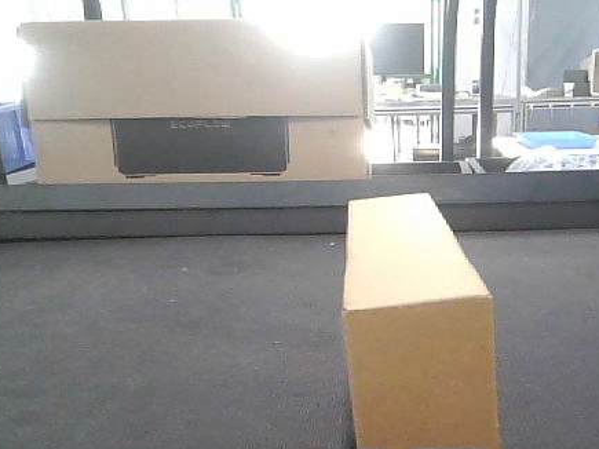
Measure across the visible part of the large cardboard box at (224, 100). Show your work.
True size ≈ 47.0 cm
Edges: (23, 102), (366, 99)
Apparent size = sqrt((366 - 23)^2 + (102 - 99)^2) = 343 px
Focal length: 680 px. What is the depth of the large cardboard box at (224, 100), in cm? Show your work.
Distance = focal length * true size / apparent size = 680 * 47.0 / 343 = 93.2 cm
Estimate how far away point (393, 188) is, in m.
0.96
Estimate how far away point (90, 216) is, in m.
0.97
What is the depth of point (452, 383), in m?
0.22
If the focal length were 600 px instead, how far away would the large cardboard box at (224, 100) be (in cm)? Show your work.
Distance = focal length * true size / apparent size = 600 * 47.0 / 343 = 82.2 cm
